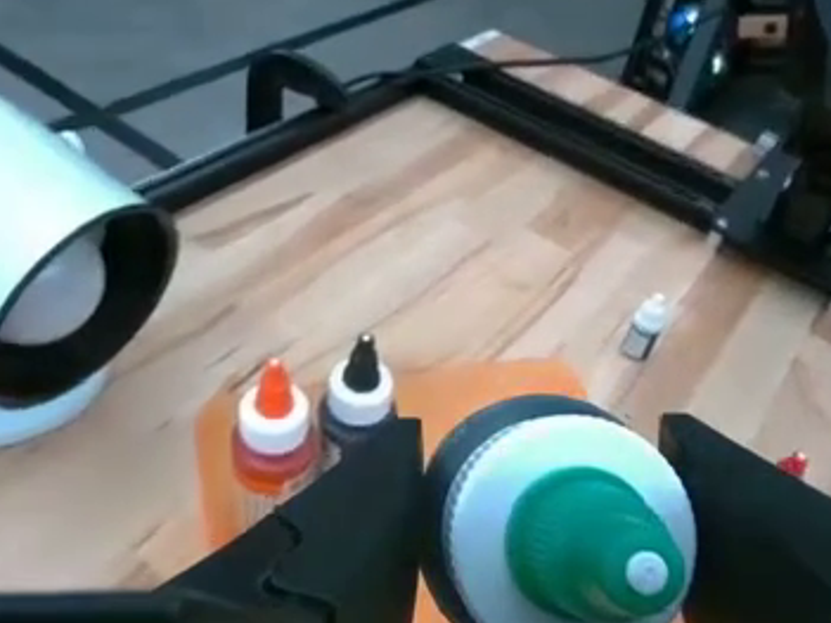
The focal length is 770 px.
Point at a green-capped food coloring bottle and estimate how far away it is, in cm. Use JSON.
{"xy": [562, 541], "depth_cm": 7.7}
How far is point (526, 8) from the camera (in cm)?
366.1
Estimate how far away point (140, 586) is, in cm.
34.8
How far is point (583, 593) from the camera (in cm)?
7.5
